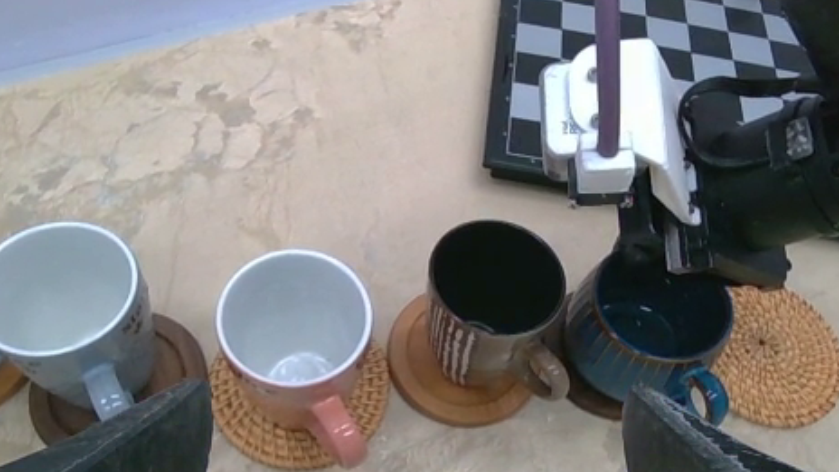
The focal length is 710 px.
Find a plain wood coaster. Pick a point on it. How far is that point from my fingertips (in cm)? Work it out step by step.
Where the fingertips would meet: pixel (415, 402), depth ≈ 14.8 cm
Plain wood coaster: pixel (445, 402), depth ≈ 39.4 cm
Forward = object depth − fingertip depth = 39.4 − 14.8 = 24.6 cm
Right of the fingertips ≈ 0.3 cm
Down from the fingertips ≈ 4.0 cm
Distance = √(forward² + right² + down²) = √(24.6² + 0.3² + 4.0²) = 24.9 cm
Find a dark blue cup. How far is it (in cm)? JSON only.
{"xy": [646, 326], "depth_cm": 40.6}
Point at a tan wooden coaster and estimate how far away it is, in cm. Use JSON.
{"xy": [782, 369], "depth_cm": 43.6}
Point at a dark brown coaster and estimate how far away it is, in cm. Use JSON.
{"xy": [58, 420], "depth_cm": 36.1}
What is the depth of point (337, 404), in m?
0.311
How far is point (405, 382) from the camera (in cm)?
39.6
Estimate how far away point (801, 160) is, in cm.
27.2
